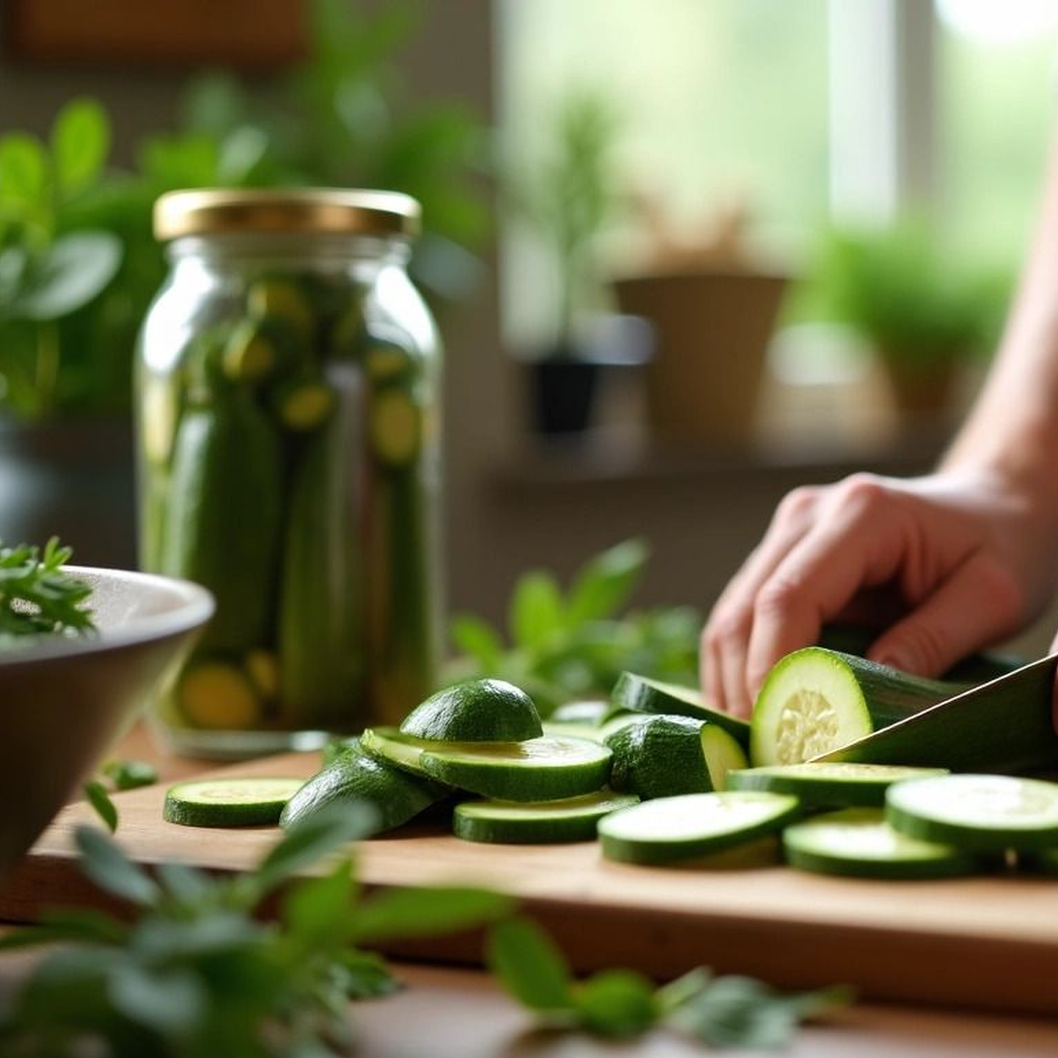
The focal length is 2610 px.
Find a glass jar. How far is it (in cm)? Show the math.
Location: (290, 462)
Edge pixels: (285, 191), (300, 748)
Apparent size = √((300 − 285)² + (748 − 191)²) = 557 px
Real size ≈ 18.3 cm
Depth = focal length × real size / apparent size = 2610 × 18.3 / 557 = 85.8 cm
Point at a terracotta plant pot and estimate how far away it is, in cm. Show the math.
Location: (704, 352)
Edge pixels: (704, 272), (704, 445)
Apparent size = 445 − 272 = 173 px
Real size ≈ 11.0 cm
Depth = focal length × real size / apparent size = 2610 × 11.0 / 173 = 166.0 cm
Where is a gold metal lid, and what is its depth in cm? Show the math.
Location: (286, 210)
Edge pixels: (153, 215), (417, 210)
Apparent size = √((417 − 153)² + (215 − 210)²) = 264 px
Real size ≈ 8.7 cm
Depth = focal length × real size / apparent size = 2610 × 8.7 / 264 = 86.0 cm
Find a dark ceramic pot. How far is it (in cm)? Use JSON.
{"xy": [47, 484], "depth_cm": 92.8}
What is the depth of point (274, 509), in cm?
84.7
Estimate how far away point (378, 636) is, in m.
0.869
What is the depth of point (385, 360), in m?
0.873
